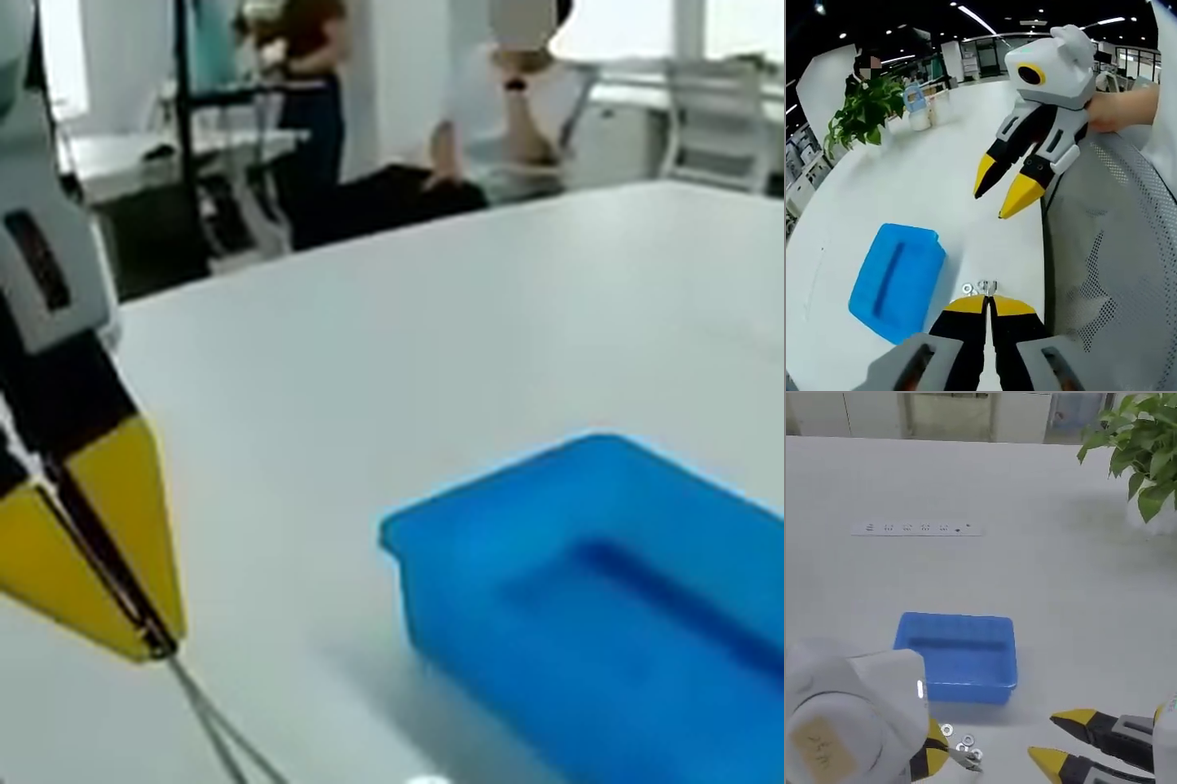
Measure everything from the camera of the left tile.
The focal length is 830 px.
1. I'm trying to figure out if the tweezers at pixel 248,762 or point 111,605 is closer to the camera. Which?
point 111,605
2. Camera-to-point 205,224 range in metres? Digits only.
2.380
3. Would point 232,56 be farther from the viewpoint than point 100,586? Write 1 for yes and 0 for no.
1
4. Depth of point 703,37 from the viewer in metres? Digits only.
5.485
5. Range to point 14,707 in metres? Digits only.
0.298
